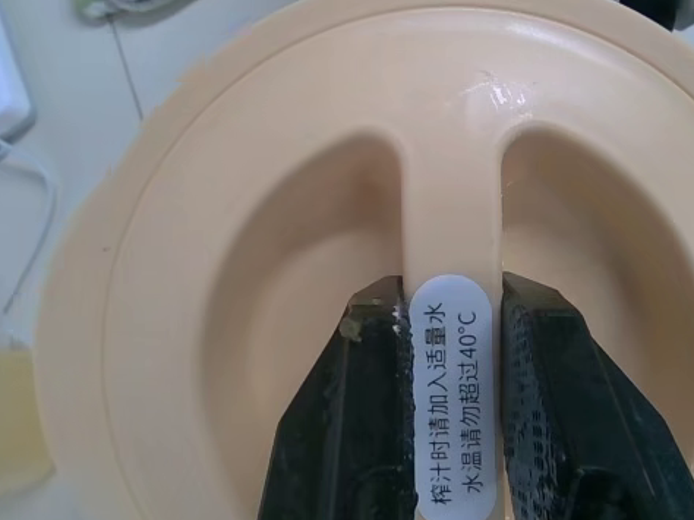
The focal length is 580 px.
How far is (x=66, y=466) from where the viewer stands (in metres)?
0.10

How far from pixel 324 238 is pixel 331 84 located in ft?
0.10

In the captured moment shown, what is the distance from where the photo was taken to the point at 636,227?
10.2cm

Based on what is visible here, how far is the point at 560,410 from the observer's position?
0.07 m

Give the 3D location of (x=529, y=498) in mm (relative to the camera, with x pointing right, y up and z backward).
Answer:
(23, -31, -73)

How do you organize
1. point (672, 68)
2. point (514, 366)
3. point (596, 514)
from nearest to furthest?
point (596, 514)
point (514, 366)
point (672, 68)

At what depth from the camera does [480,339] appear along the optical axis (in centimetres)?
9.0

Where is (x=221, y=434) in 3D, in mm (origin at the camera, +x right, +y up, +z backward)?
(-22, -30, -103)

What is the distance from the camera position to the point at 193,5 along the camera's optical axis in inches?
15.70

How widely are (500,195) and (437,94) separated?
21 millimetres

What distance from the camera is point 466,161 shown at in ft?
0.32

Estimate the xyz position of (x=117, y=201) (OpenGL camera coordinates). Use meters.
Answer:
(-0.040, 0.010, -0.102)

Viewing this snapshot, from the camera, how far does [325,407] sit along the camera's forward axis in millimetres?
69

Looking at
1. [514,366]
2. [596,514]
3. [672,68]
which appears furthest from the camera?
[672,68]

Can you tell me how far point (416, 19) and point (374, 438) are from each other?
0.08 m

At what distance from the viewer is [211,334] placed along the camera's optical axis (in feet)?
0.34

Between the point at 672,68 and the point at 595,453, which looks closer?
the point at 595,453

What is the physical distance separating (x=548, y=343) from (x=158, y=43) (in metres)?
0.40

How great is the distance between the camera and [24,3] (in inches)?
17.25

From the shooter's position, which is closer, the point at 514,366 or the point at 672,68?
the point at 514,366

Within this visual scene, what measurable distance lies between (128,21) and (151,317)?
0.38m

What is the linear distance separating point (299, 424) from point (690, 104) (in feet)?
0.29

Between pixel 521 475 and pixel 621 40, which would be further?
pixel 621 40
